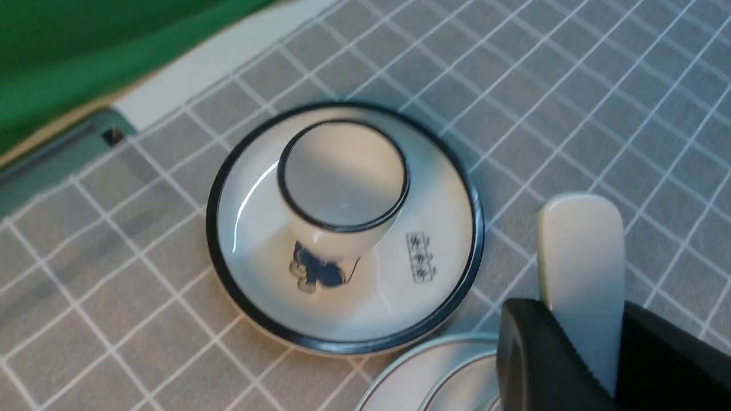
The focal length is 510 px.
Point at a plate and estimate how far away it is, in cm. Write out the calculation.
Location: (364, 315)
Edges: (207, 228), (482, 228)
Apparent span = 482 - 207 = 275 px
Physical span: about 18.8 cm
Depth = focal length * physical span / apparent span = 510 * 18.8 / 275 = 34.9 cm
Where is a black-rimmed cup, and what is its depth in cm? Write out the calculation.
Location: (341, 169)
Edges: (328, 120), (363, 253)
Apparent span = sqrt((363 - 328)^2 + (253 - 120)^2) = 138 px
Physical span: about 8.2 cm
Depth = focal length * physical span / apparent span = 510 * 8.2 / 138 = 30.3 cm
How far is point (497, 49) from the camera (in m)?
0.478
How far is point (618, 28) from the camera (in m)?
0.509
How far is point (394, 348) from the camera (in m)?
0.319
